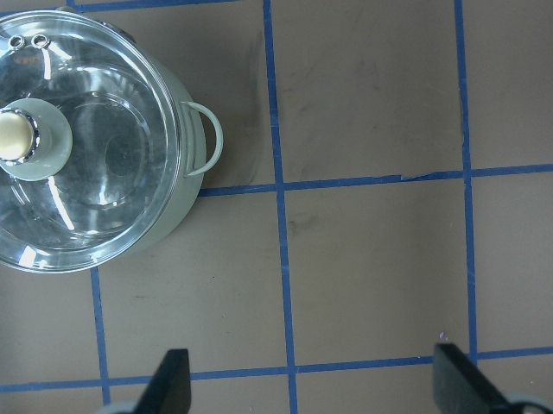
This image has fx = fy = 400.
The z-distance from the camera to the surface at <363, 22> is 48.7 cm.
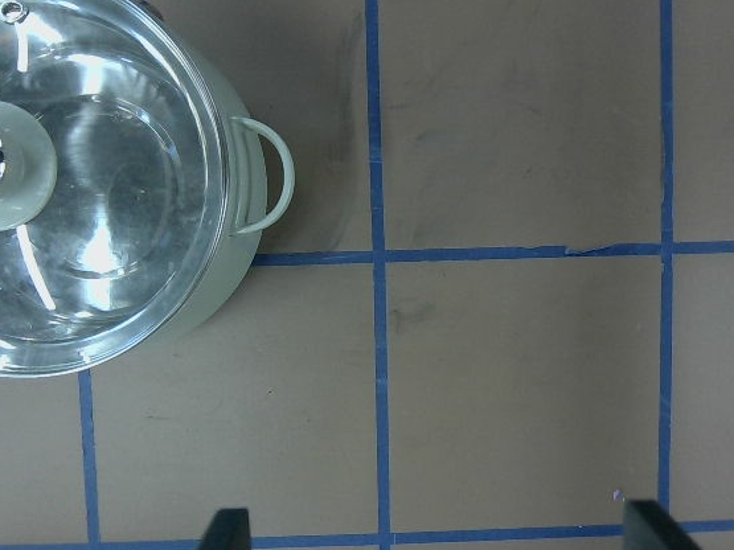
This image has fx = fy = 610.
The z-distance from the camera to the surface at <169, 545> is 51.6 cm.
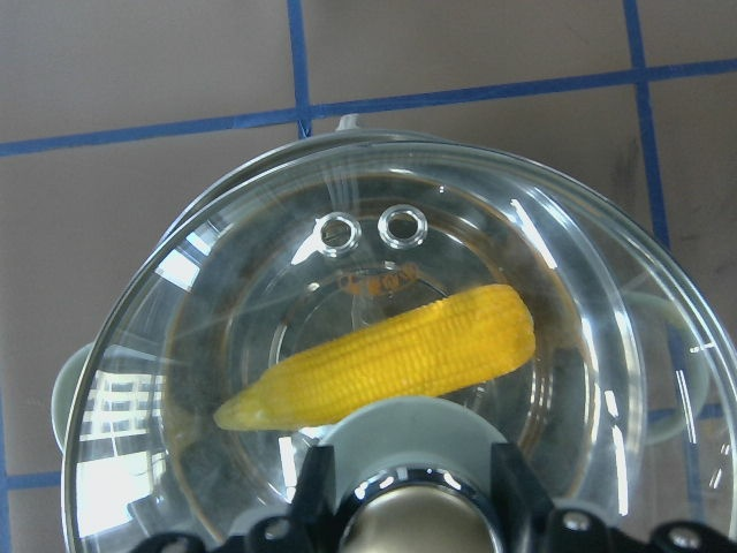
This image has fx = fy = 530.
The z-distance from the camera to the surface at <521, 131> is 37.8 cm.
